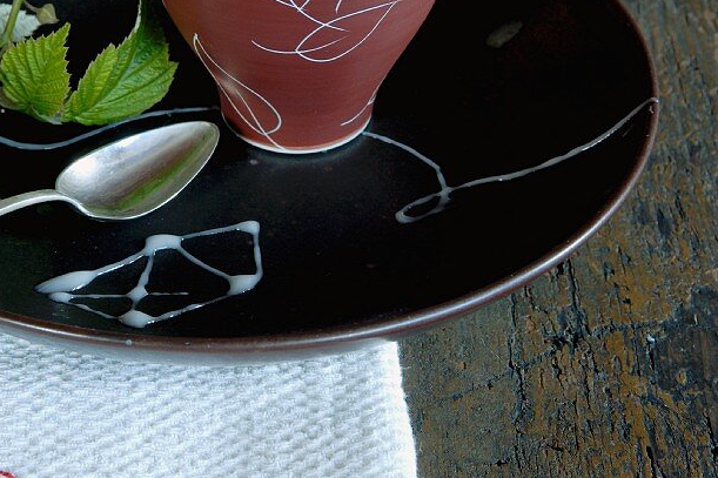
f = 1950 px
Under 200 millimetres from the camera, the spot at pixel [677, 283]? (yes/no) no
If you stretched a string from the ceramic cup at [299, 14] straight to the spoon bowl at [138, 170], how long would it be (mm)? 53
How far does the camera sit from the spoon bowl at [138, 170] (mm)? 448
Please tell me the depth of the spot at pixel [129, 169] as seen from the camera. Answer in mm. 448
